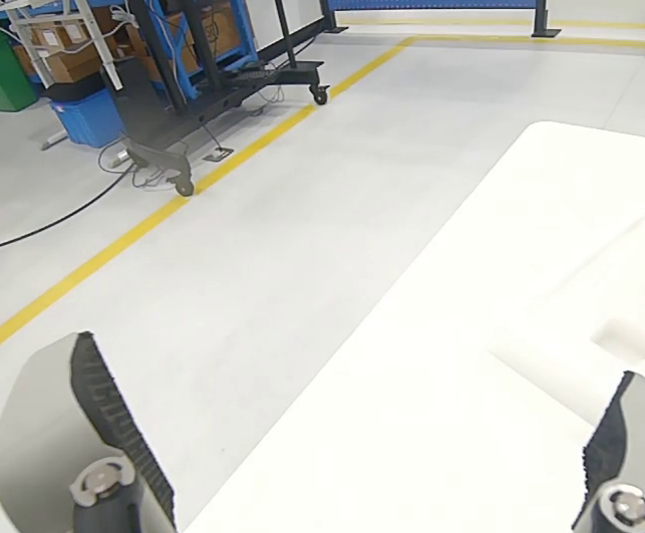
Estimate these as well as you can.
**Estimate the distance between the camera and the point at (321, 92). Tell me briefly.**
The depth of the point at (321, 92) is 9.0 feet.

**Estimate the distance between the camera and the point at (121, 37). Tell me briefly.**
The depth of the point at (121, 37) is 9.1 feet.

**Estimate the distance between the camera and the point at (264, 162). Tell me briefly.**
The depth of the point at (264, 162) is 7.7 feet.

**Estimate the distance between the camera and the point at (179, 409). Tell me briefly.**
The depth of the point at (179, 409) is 4.1 feet.

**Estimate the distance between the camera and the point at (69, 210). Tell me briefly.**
The depth of the point at (69, 210) is 7.7 feet.

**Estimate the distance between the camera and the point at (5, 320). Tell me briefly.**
The depth of the point at (5, 320) is 5.8 feet.

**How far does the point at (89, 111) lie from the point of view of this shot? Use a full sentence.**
The distance between the lens and the point at (89, 111) is 9.3 feet.

